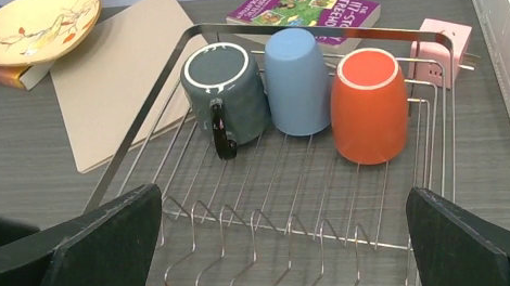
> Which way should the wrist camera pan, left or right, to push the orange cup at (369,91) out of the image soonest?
Left
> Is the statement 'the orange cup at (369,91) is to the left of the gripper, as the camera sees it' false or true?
False
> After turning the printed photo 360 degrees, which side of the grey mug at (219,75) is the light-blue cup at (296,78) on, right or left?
Right
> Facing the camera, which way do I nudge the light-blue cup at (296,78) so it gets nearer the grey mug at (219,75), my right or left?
Right
